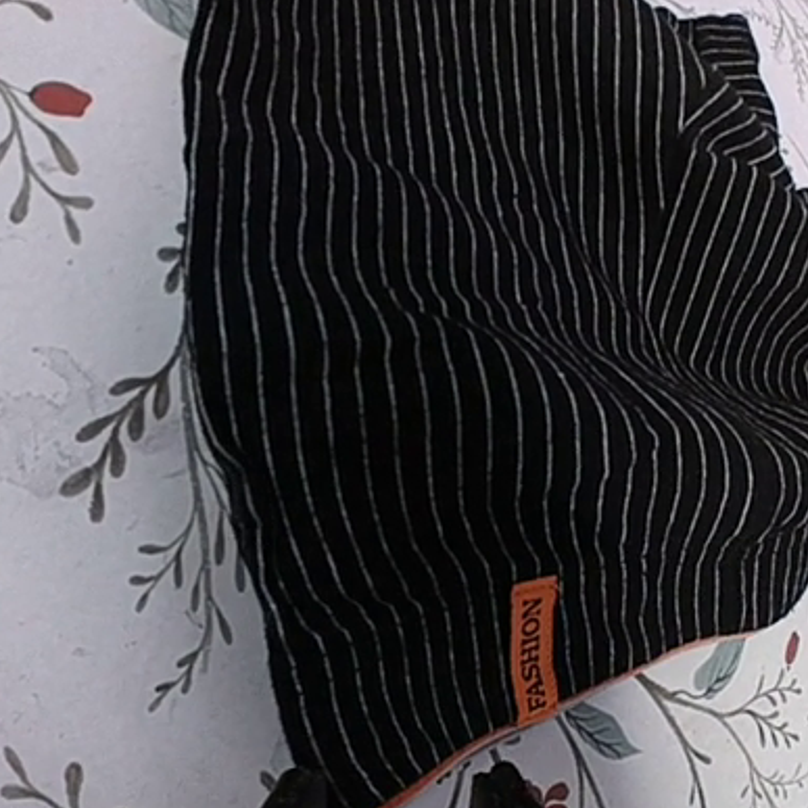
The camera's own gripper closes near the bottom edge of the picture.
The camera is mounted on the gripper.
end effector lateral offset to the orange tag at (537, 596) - right by 2.4cm
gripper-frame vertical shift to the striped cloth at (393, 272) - up by 6.0cm
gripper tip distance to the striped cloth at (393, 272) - 8.3cm
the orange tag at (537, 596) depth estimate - 11.8cm
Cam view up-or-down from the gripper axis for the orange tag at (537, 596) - up
